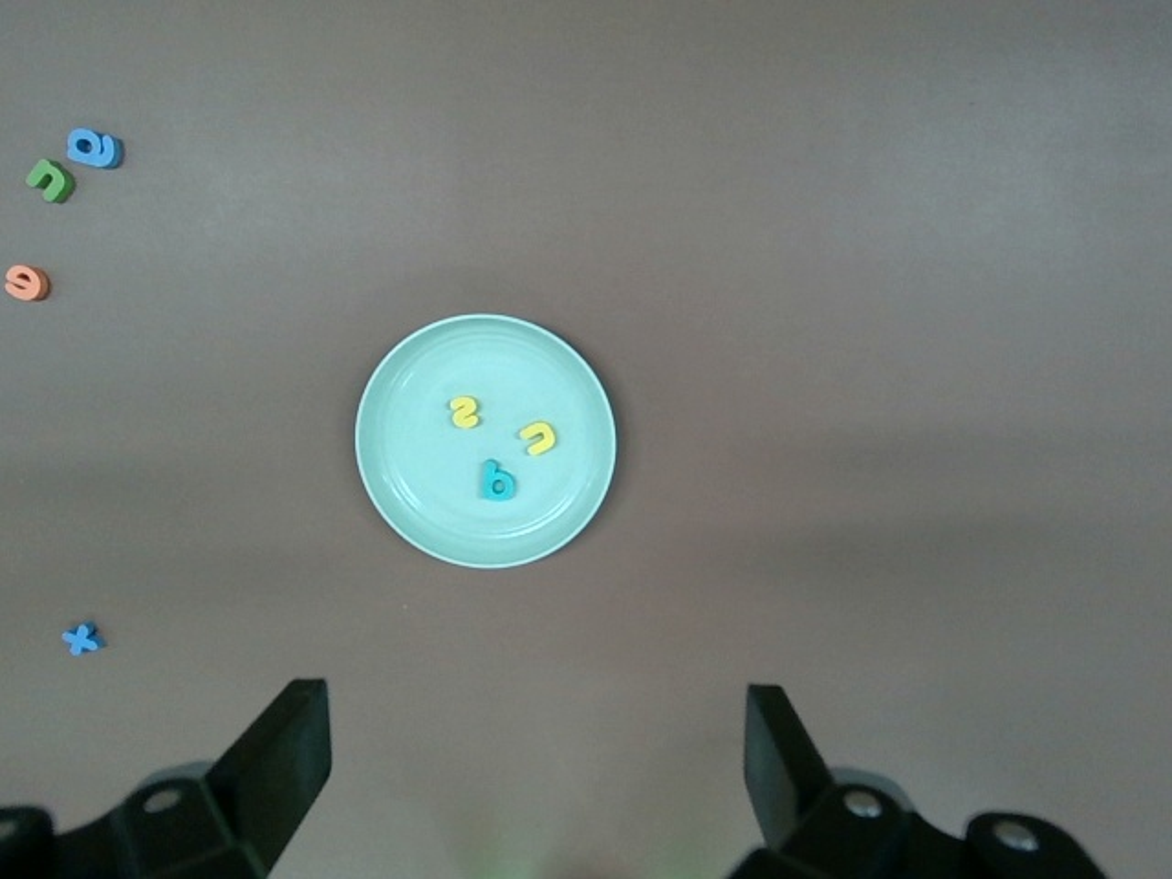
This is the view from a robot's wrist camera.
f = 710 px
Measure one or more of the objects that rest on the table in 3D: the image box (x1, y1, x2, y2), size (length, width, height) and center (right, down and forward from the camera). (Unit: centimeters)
turquoise plate: [355, 315, 617, 568]; [19.4, 19.4, 2.0]; [-7.7, 0.4, 55.6] cm

